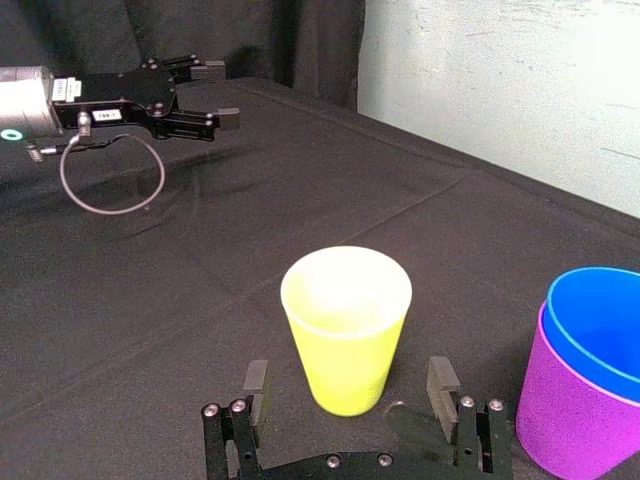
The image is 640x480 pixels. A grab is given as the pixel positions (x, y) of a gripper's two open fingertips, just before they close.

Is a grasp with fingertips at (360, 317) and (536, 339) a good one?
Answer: No

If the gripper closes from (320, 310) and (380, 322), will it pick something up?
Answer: No

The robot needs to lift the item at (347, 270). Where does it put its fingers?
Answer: [[267, 326], [427, 326]]

